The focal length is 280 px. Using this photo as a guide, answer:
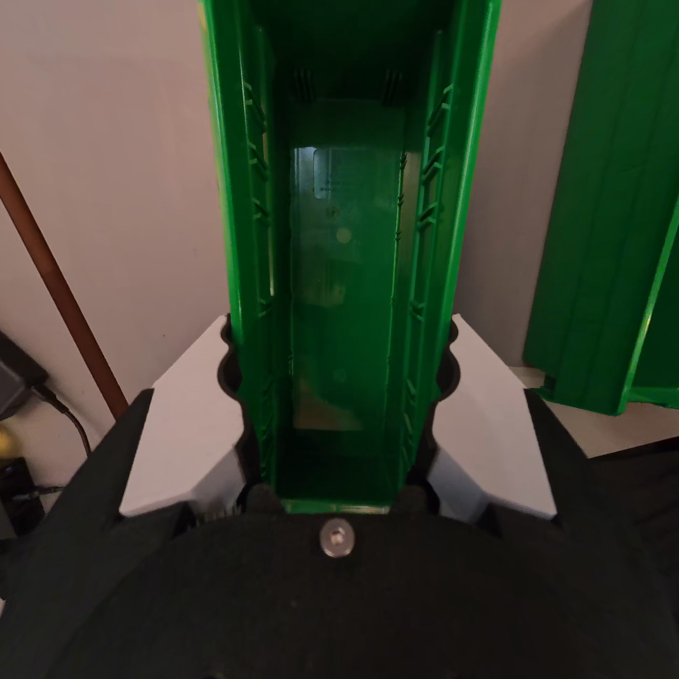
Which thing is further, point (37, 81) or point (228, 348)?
point (37, 81)

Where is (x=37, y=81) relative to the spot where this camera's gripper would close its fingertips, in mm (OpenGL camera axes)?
(-226, 177, -61)

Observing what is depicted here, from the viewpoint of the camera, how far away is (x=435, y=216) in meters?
0.132

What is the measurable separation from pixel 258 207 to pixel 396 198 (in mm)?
95

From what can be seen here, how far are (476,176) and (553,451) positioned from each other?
8.89 inches

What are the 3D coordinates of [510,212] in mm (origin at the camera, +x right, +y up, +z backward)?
(137, 102, -228)

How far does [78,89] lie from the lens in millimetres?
213

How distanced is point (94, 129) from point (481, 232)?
31.3 centimetres

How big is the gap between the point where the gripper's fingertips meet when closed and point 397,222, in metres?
0.081

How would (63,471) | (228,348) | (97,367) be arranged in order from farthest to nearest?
(63,471), (97,367), (228,348)

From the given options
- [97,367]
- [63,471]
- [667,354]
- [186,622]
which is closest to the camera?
[186,622]

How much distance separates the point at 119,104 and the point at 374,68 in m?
0.197

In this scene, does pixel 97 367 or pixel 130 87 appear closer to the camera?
pixel 130 87

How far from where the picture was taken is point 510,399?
8.2 centimetres

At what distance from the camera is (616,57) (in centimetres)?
17.4

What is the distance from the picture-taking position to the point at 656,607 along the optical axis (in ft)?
0.146

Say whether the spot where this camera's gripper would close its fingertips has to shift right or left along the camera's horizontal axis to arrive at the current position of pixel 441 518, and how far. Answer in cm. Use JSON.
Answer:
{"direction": "right", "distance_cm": 1.8}

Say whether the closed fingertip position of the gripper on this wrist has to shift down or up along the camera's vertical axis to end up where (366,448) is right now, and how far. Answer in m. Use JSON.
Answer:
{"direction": "down", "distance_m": 0.099}

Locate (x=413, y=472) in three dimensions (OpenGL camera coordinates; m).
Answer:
(0.039, -0.070, -0.150)

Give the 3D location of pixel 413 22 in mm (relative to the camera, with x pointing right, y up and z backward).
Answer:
(34, 145, -130)

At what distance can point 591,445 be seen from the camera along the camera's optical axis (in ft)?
0.882

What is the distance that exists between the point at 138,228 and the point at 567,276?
33.2 cm

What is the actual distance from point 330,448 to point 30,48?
36.9 centimetres

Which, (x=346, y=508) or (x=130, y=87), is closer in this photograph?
(x=346, y=508)

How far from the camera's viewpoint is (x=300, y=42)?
0.141m

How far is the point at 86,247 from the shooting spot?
237 millimetres

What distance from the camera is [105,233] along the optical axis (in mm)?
235
